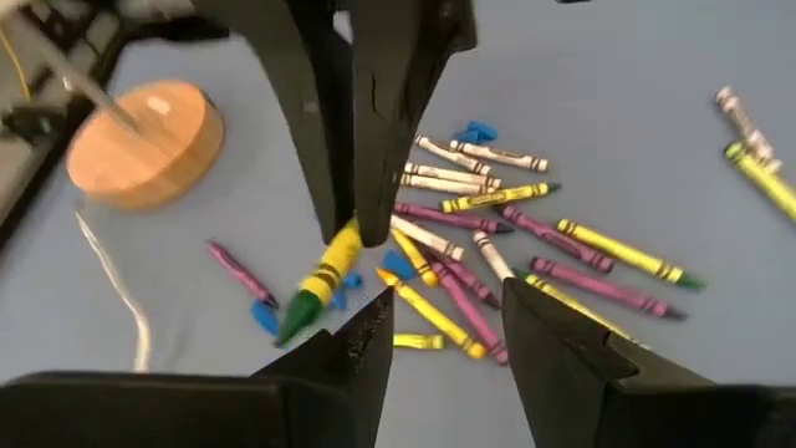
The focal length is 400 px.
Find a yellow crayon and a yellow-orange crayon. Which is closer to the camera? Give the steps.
Yellow crayon: pixel (476, 350), depth ≈ 24.2 cm
Yellow-orange crayon: pixel (416, 256), depth ≈ 28.2 cm
Comparison: 24.2 < 28.2
Closer: yellow crayon
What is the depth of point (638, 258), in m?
0.251
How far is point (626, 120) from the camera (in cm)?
31.5
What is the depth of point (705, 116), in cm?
30.3
